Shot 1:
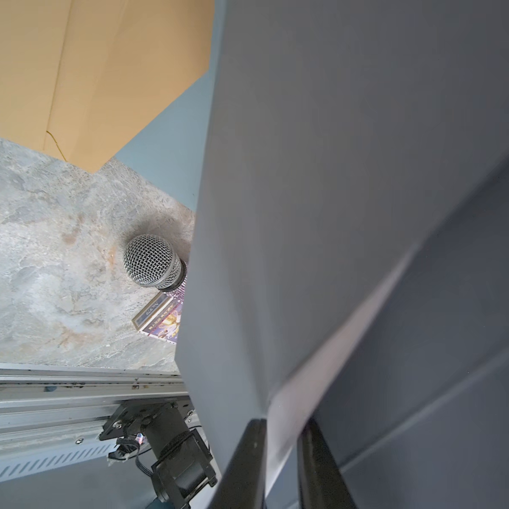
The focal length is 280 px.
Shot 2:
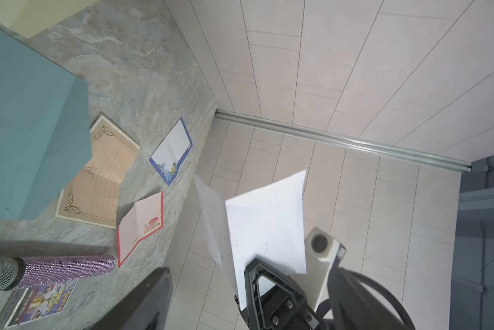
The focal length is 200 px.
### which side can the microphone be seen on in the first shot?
left

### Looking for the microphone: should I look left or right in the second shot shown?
left

